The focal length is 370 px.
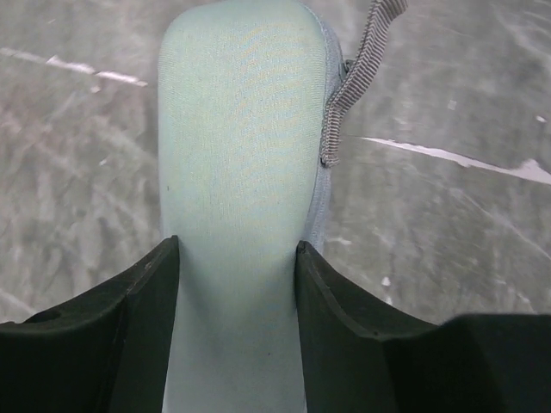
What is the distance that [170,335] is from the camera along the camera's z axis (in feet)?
0.403

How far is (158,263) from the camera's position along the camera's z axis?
114mm

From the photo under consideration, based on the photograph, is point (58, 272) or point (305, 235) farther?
point (58, 272)

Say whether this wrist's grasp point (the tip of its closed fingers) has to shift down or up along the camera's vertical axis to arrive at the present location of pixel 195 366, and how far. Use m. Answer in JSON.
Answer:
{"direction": "down", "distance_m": 0.043}

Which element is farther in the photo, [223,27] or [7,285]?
[7,285]

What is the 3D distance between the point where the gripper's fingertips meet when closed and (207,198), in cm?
3.0

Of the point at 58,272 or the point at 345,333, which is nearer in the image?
the point at 345,333

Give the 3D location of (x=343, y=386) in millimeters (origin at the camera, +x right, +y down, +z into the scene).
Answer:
(12, 32, 66)

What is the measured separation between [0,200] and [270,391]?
0.165 metres

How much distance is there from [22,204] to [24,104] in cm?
5.1

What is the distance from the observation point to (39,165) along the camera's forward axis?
0.183 m

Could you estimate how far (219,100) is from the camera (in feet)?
0.405

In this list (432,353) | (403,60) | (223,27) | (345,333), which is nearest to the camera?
(432,353)

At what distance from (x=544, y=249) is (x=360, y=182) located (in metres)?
0.102

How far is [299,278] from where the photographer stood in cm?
12.6

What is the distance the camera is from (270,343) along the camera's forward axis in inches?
5.34

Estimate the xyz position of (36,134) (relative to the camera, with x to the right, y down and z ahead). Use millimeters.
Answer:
(-122, -37, 182)

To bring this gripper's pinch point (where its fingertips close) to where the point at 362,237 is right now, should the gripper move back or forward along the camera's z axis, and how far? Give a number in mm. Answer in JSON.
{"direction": "forward", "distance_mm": 47}

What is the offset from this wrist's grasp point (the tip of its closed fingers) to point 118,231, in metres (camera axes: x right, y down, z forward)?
(-0.066, -0.005, 0.040)

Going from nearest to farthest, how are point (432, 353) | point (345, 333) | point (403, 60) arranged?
point (432, 353) → point (345, 333) → point (403, 60)

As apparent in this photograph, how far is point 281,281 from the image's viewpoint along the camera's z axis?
0.133m

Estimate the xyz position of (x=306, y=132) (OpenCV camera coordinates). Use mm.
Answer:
(10, -25, 128)

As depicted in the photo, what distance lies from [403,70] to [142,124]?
132 mm

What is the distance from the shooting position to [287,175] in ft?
0.421

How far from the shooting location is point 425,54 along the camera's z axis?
18.7cm

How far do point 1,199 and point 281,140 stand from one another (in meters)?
0.157

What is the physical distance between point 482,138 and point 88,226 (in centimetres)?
20.6
